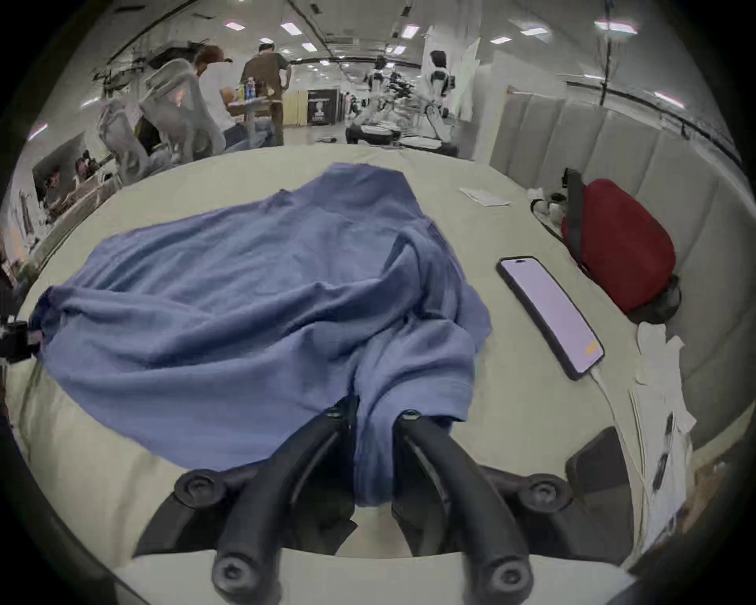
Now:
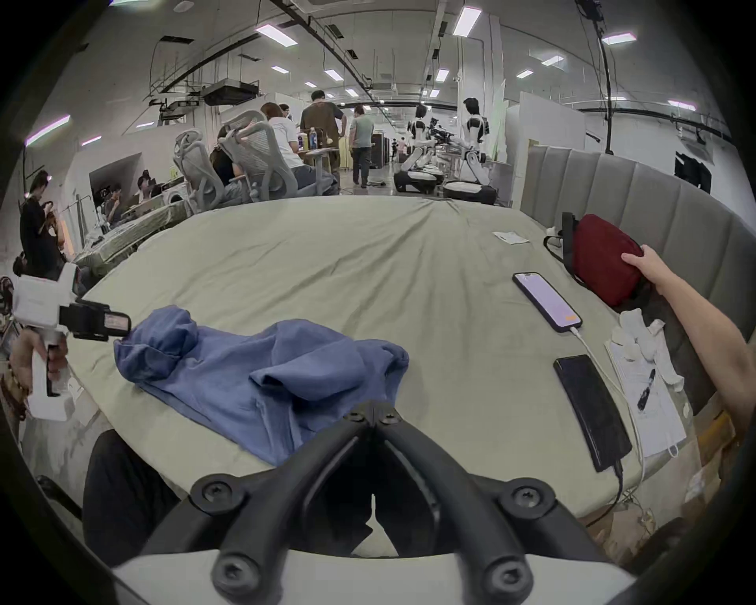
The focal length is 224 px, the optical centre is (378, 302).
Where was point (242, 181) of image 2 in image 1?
[167, 146]
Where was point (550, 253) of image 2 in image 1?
[540, 223]
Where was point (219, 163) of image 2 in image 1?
[148, 132]
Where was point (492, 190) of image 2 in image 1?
[453, 147]
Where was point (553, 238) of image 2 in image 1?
[541, 203]
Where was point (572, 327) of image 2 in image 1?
[593, 369]
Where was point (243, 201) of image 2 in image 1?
[165, 169]
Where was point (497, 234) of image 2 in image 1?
[464, 191]
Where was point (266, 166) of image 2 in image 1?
[188, 124]
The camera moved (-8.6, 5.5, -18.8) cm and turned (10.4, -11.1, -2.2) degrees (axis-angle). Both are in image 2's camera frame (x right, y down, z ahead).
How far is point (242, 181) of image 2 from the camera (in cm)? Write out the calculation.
Match in image 1: (167, 146)
Lens distortion: too large to triangulate
Depth ≈ 141.7 cm
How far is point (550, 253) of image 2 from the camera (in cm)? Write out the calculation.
Match in image 1: (540, 223)
Lens distortion: too large to triangulate
Depth ≈ 51.3 cm
